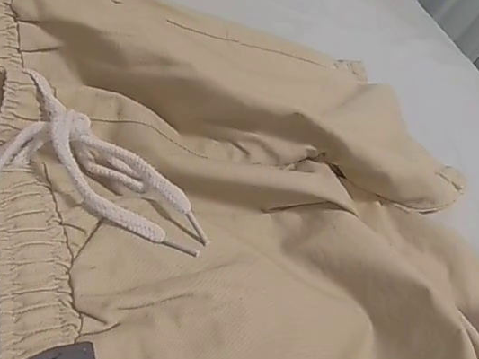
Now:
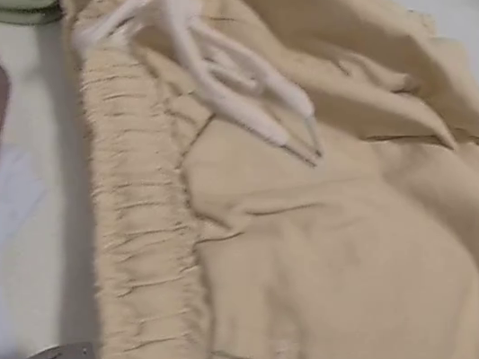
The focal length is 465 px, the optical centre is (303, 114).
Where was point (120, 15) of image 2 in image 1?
[20, 141]
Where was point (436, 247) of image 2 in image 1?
[321, 313]
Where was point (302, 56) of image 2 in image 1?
[201, 143]
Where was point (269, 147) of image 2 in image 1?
[150, 244]
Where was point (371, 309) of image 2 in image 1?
out of view
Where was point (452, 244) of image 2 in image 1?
[344, 306]
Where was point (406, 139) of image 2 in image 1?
[306, 207]
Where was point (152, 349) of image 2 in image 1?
out of view
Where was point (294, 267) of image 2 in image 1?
[162, 350]
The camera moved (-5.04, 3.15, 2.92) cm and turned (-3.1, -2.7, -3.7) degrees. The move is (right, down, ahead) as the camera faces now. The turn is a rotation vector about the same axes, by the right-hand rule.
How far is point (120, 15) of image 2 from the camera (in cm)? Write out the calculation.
Same point in image 1: (20, 141)
Lens distortion: too large to triangulate
Depth ≈ 15.7 cm
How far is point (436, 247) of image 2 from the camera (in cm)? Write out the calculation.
Same point in image 1: (321, 313)
Lens distortion: too large to triangulate
Depth ≈ 21.9 cm
